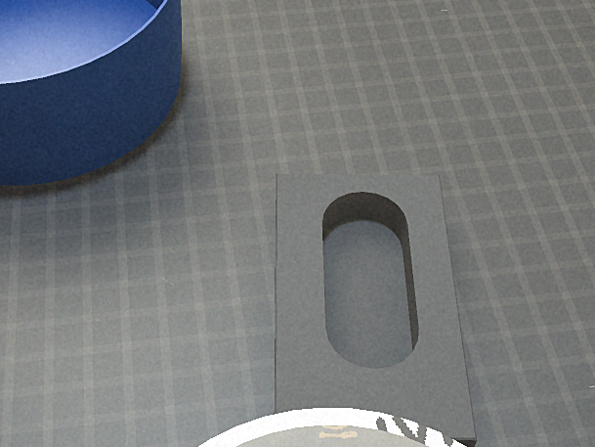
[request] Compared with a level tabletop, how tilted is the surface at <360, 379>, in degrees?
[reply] 0
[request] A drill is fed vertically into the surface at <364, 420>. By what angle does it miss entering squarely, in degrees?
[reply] 0
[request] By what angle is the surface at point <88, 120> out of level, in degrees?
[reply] 87
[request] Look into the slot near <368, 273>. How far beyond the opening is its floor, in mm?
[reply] 14
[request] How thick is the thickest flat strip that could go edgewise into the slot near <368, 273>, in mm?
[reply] 27
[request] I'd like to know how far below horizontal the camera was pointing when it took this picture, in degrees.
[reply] 51
